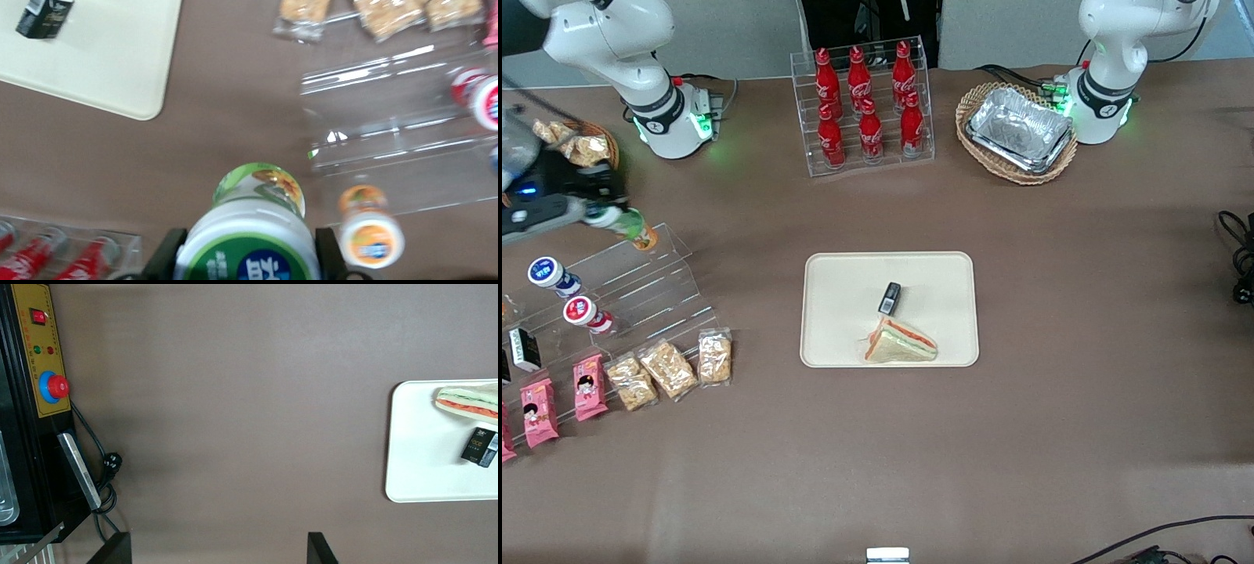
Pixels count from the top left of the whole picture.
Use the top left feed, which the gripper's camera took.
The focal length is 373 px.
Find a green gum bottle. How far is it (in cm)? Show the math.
Location: (245, 275)
Opposite edges: (176, 254), (316, 254)
Size in pixels = 316 - 176 = 140 px
True size ≈ 4.8 cm
Depth = focal length × true size / size in pixels = 373 × 4.8 / 140 = 12.8 cm
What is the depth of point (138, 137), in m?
0.61
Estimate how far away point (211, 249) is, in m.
0.13
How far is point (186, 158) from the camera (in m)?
0.61
